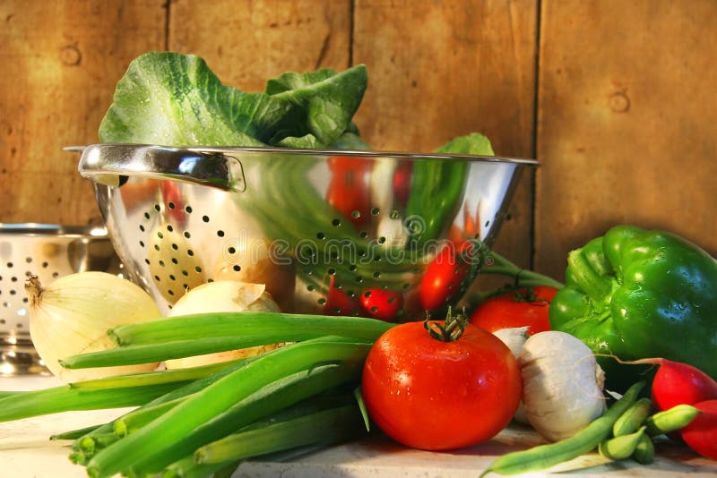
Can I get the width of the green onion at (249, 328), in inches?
Around 0.7 inches.
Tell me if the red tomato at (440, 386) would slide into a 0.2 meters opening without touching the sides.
Yep.
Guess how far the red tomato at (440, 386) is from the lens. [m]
Around 0.568 meters.
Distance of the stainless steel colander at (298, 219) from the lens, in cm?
Around 68.7 centimeters.
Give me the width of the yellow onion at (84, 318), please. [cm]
Around 6.9 centimeters.
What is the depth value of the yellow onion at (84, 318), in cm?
Around 67.4 centimeters.
